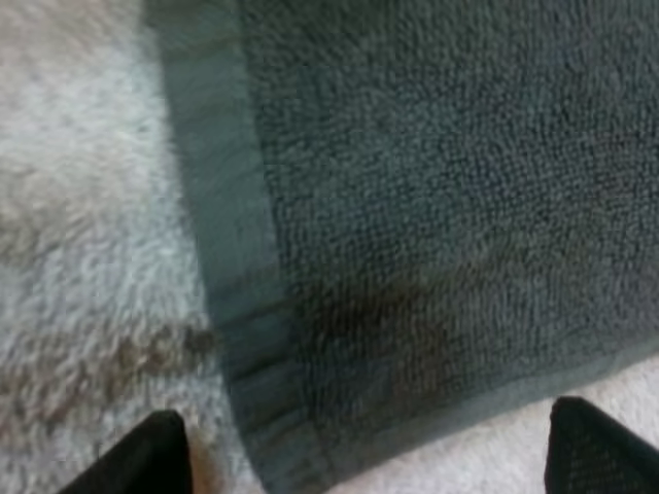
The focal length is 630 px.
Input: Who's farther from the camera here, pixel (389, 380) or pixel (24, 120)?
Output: pixel (389, 380)
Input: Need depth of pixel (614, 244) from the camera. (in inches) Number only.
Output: 6.2
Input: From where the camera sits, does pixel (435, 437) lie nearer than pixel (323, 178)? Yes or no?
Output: no
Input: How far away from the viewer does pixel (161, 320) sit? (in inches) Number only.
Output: 4.6
